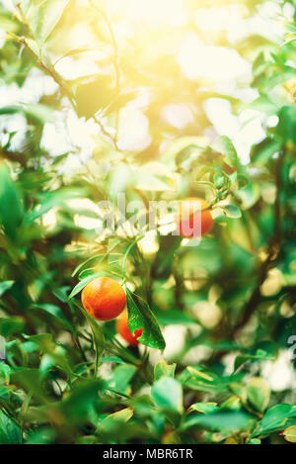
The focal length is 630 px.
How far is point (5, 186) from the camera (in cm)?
57.9
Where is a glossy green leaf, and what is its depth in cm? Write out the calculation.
Location: (143, 322)
Endpoints: (126, 287), (159, 348)
Apparent span = sqrt((159 - 126)^2 + (348 - 287)^2) = 69 px
Physical span ≈ 6.7 cm
Depth = focal length * physical span / apparent span = 630 * 6.7 / 69 = 61.2 cm
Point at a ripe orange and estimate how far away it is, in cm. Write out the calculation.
Location: (104, 298)
Endpoints: (84, 288), (123, 309)
Apparent span = sqrt((123 - 84)^2 + (309 - 288)^2) = 44 px
Physical span ≈ 4.6 cm
Depth = focal length * physical span / apparent span = 630 * 4.6 / 44 = 65.9 cm
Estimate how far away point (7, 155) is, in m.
0.82
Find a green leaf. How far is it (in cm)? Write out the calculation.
Location: (95, 336)
Endpoints: (81, 305), (96, 375)
Apparent span = sqrt((96 - 81)^2 + (375 - 305)^2) = 72 px
Physical span ≈ 6.9 cm
Depth = focal length * physical span / apparent span = 630 * 6.9 / 72 = 60.4 cm
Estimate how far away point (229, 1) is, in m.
0.85
